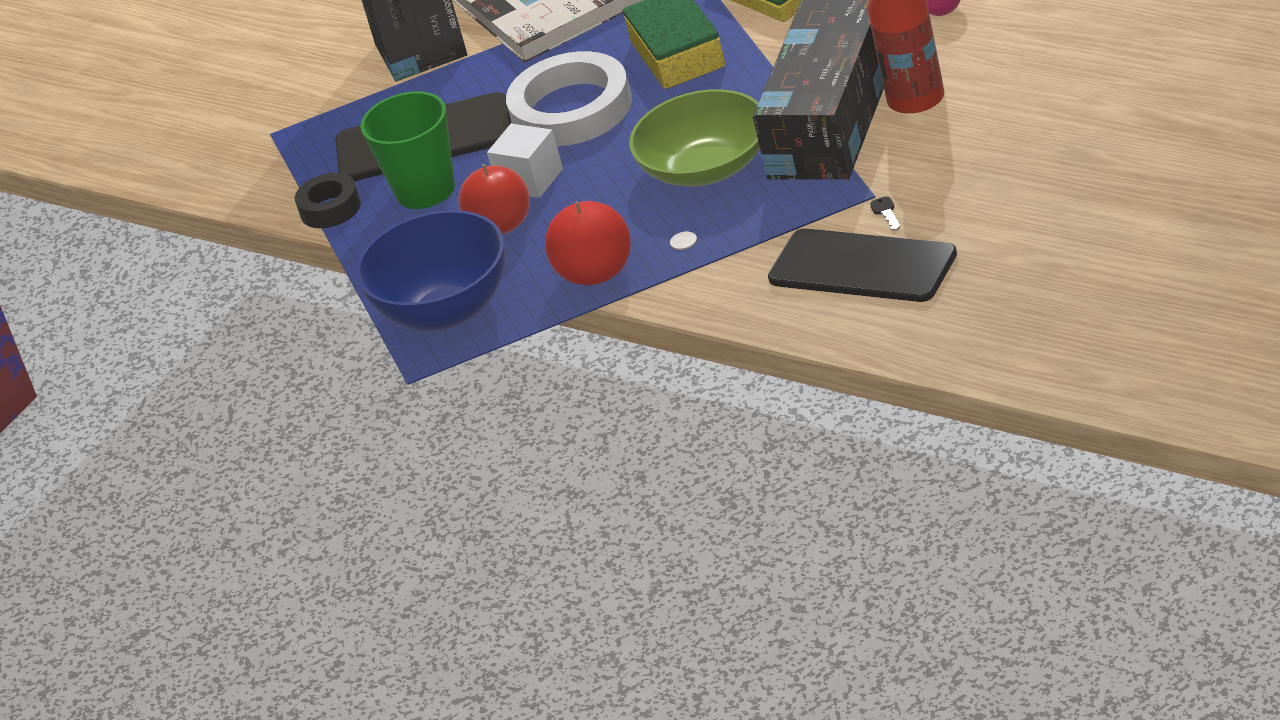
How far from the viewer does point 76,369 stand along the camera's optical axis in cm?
459.1

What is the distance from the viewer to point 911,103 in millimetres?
3213

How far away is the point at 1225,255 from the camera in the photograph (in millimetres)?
2980

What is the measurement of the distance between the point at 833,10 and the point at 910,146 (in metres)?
0.147

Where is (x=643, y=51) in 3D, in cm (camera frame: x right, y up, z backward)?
(0.3, 27.4, -334.8)

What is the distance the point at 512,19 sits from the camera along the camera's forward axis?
3432 millimetres

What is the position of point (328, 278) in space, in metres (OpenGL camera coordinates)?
(-0.382, 0.100, -4.627)

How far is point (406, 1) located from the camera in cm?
338.6

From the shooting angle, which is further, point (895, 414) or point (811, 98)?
point (895, 414)

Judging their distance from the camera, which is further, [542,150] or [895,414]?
[895,414]

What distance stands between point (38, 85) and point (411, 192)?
0.495m

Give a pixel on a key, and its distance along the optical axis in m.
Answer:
(885, 210), 3.117 m

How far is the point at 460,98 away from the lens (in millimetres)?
3383

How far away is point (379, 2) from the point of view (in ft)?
11.081

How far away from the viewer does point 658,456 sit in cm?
422.7

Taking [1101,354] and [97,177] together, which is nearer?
[1101,354]

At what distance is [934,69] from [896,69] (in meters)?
0.035

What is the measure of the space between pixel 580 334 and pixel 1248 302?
1598 mm
